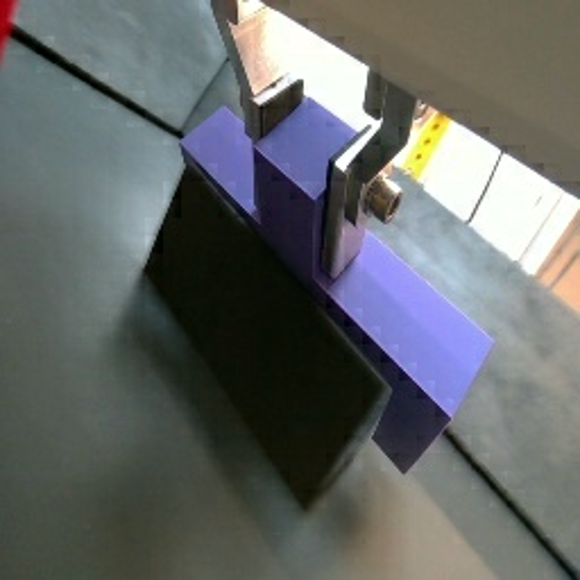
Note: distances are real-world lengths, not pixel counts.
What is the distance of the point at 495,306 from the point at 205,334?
34.0 centimetres

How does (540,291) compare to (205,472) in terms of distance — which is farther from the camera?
(540,291)

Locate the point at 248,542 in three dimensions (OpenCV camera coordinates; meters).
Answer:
(-0.011, 0.058, 0.108)

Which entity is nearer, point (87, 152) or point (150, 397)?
point (150, 397)

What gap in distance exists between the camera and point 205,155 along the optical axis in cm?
17.7

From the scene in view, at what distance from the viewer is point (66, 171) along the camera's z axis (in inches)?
8.12

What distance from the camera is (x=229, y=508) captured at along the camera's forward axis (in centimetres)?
11.3

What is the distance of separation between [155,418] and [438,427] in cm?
9.9

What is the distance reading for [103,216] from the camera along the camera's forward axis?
19.5cm

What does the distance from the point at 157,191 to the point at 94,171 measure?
57 mm

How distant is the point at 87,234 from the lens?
0.173 metres

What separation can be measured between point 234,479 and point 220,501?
0.011m

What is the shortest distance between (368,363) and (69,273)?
12.1cm

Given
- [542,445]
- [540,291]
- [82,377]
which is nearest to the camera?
[82,377]

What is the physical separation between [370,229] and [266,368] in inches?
12.23

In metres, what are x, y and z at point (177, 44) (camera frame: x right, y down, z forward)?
(-0.147, -0.261, 0.493)

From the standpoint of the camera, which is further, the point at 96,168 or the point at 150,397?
the point at 96,168

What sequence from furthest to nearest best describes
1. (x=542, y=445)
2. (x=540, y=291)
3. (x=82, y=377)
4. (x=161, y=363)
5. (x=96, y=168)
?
(x=540, y=291) > (x=542, y=445) > (x=96, y=168) > (x=161, y=363) > (x=82, y=377)

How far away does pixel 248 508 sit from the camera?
0.386 ft

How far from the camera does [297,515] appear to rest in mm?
130

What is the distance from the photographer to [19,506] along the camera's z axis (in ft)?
0.253

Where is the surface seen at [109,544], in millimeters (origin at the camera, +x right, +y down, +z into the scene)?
(-41, 45, 83)

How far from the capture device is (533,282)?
0.394m
